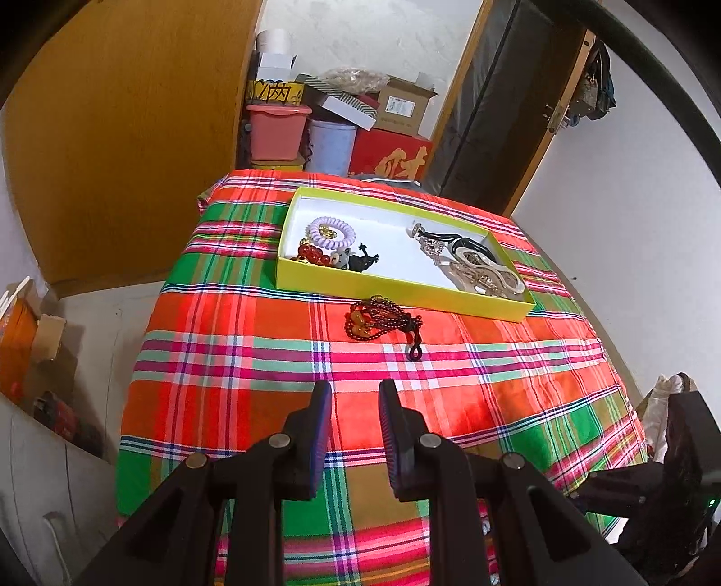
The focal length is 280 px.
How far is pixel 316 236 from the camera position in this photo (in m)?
0.28

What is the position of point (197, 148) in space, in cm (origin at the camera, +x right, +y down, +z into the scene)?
(-40.1, -41.5, 51.7)

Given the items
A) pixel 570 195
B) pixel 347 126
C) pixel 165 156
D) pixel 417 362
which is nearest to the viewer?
pixel 417 362

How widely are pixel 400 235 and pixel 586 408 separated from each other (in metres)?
0.32

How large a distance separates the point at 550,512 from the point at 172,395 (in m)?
0.20

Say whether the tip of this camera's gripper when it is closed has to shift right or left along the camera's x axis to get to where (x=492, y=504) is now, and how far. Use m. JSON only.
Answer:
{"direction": "right", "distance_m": 0.040}

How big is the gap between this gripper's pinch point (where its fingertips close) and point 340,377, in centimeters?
6.7

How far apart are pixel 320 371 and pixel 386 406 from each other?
102 millimetres

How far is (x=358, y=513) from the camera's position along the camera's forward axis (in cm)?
13.6

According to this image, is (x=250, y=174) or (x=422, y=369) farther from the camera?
(x=250, y=174)

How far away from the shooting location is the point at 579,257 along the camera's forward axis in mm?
1386

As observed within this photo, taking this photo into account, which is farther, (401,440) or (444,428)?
(444,428)

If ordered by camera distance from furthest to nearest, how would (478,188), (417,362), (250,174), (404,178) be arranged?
(478,188) → (404,178) → (250,174) → (417,362)

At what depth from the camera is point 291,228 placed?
288 millimetres

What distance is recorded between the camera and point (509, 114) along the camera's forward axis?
1.39 metres

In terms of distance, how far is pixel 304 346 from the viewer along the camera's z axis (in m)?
0.20

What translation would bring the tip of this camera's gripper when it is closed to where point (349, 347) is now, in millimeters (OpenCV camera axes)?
(-7, -9, 84)

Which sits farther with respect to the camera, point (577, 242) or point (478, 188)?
point (478, 188)

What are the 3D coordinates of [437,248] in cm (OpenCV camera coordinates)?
(9.8, -8.2, 32.5)

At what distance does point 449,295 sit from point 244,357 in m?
0.18

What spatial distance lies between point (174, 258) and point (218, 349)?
30.39 inches

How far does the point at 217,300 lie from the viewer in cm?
20.9

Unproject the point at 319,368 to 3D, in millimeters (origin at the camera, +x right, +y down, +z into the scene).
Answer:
(-27, 39, 196)

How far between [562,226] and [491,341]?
185.3 cm

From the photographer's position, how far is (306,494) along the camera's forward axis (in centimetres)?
6.5

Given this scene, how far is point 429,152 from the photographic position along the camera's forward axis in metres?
1.15

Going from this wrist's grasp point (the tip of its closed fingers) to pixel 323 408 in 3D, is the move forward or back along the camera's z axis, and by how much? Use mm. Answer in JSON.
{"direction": "back", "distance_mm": 32}
